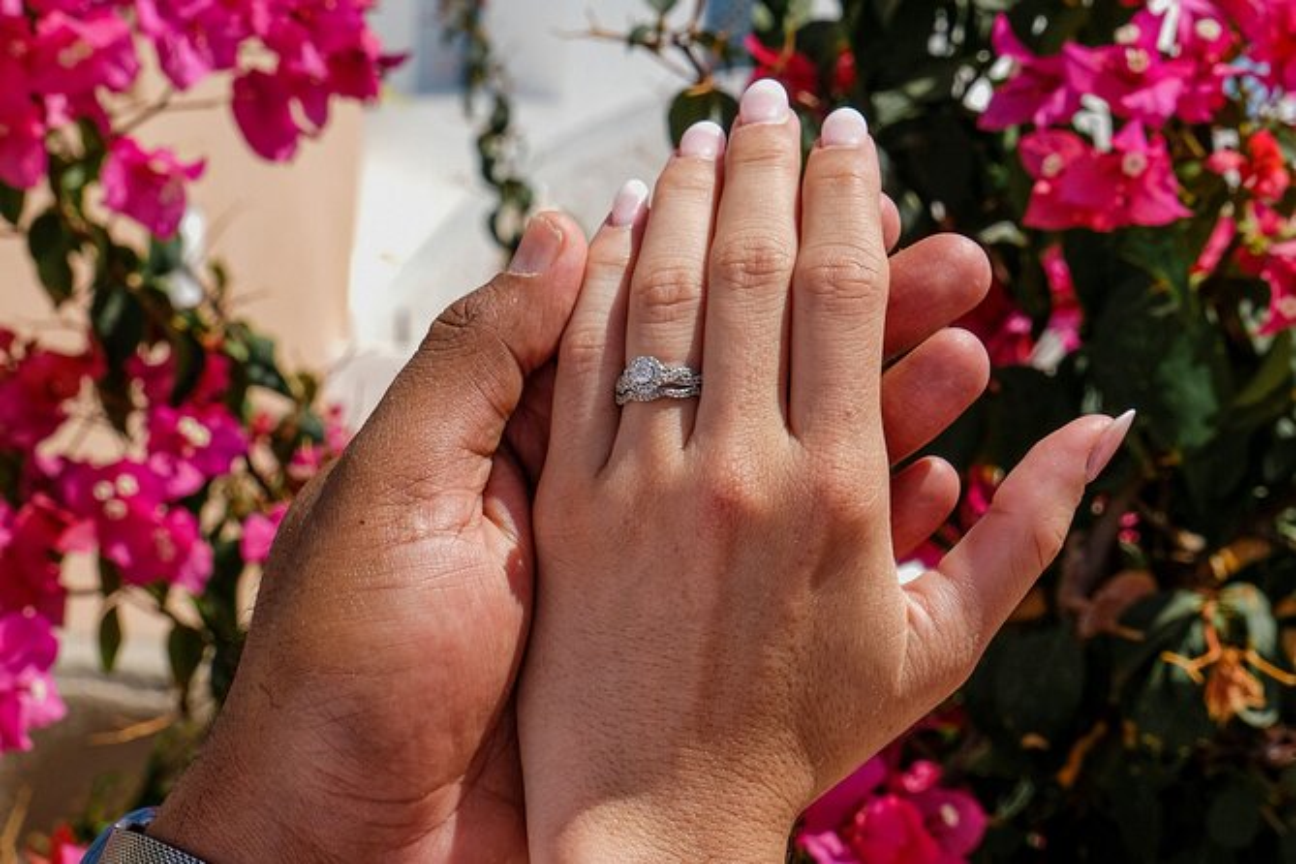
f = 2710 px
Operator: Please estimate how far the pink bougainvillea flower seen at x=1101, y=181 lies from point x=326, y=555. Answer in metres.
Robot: 0.292 metres.
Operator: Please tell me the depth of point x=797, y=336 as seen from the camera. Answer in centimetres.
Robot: 57.6 centimetres.
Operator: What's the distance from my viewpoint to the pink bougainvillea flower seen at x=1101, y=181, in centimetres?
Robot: 78.2 centimetres.
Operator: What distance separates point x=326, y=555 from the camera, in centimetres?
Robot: 59.6 centimetres.
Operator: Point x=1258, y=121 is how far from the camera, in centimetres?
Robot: 82.7 centimetres.
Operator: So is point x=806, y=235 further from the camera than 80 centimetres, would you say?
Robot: Nope.
